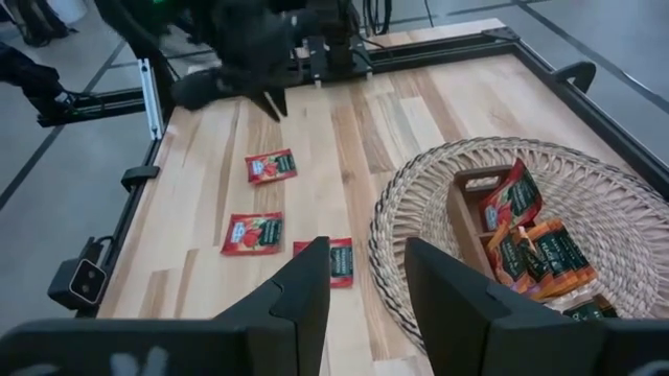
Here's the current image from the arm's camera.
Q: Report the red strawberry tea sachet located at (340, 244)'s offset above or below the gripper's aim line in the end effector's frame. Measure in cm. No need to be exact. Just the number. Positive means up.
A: -16
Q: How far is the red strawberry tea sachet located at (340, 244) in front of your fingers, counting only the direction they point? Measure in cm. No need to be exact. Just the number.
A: 28
